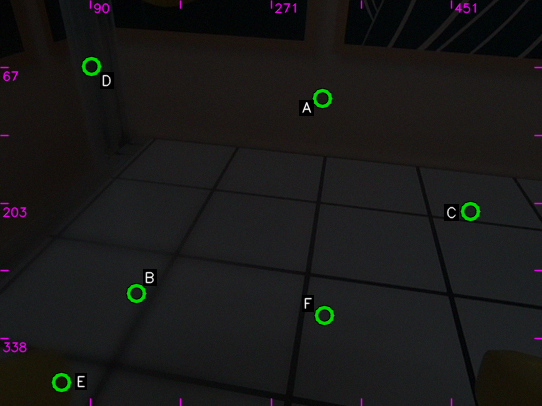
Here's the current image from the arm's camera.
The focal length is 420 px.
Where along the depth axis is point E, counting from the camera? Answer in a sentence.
I'd estimate 3.5 inches.
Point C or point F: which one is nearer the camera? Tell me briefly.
Going with point F.
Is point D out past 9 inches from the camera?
Yes
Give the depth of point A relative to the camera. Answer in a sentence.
The depth is 18.7 inches.
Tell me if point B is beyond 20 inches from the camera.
No
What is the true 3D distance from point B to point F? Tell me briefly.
roughly 4.9 inches
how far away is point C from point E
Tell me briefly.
14.5 inches or so.
